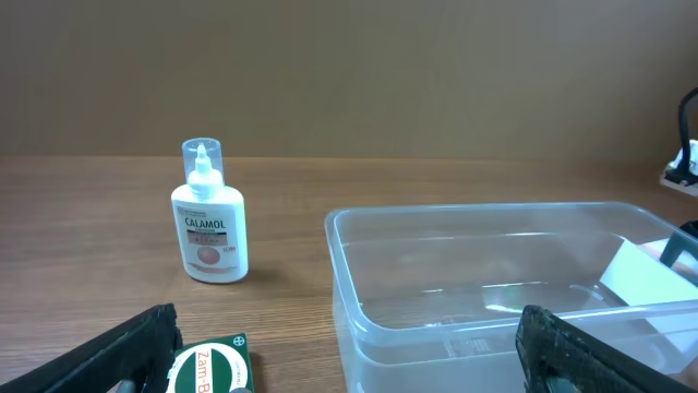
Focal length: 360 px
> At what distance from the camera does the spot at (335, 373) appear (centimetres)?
around 27.1 cm
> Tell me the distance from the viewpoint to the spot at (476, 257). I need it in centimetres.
around 35.0 cm
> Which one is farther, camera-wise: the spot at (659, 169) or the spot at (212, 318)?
the spot at (659, 169)
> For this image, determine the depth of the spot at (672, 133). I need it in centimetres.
around 75.1 cm
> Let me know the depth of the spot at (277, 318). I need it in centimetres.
around 31.3 cm
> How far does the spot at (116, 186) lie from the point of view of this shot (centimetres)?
around 49.0 cm
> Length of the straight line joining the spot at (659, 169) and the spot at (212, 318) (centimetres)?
around 90.6 cm
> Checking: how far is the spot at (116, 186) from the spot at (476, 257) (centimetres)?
around 47.8 cm
